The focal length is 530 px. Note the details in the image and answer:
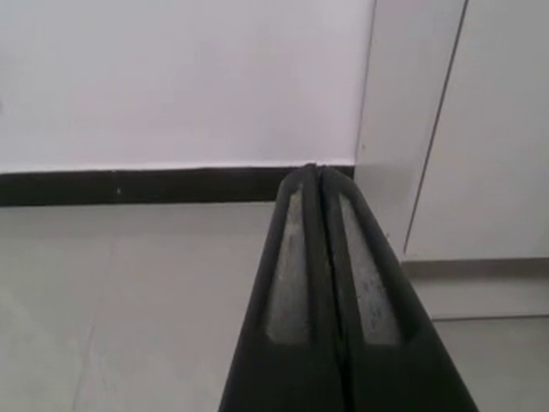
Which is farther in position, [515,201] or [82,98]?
[82,98]

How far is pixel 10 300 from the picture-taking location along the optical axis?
801mm

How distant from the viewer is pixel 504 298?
810 millimetres

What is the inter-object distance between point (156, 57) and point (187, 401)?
0.49m

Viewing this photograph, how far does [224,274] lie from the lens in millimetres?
847

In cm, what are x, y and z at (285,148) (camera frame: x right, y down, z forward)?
(1.7, -9.8, 89.7)

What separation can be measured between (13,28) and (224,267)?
47.1cm

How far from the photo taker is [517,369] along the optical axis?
2.494 feet

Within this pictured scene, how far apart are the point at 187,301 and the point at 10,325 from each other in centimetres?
26.3

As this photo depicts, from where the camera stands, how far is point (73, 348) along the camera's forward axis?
753mm

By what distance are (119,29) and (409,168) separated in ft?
1.48

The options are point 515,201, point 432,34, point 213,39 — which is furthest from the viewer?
point 213,39

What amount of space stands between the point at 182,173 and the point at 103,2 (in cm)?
29.9

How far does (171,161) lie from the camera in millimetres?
895

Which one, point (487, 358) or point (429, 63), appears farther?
point (487, 358)

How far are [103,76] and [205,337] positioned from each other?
1.379 feet

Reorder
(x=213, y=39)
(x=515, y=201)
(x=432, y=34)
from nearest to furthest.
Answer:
1. (x=432, y=34)
2. (x=515, y=201)
3. (x=213, y=39)

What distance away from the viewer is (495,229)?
0.67 meters

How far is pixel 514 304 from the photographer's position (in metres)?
0.81

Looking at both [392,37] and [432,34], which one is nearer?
[432,34]

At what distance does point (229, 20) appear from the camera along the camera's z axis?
0.75m

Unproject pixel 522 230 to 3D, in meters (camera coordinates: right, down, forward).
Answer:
(0.320, 0.032, 0.675)

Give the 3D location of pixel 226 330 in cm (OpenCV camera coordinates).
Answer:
(-7.4, 18.6, 77.9)
